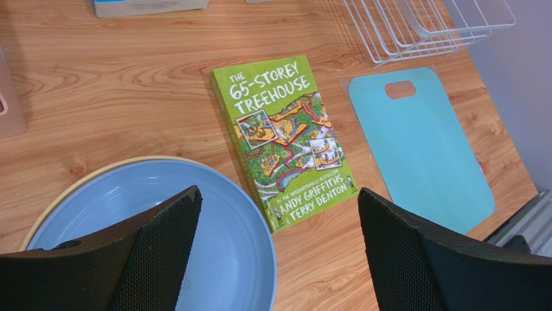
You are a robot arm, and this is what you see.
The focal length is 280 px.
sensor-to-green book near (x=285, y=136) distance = 33.5cm
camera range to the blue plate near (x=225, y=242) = 28.4cm
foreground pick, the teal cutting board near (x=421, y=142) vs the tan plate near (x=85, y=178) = the tan plate
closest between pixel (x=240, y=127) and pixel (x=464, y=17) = pixel (x=240, y=127)
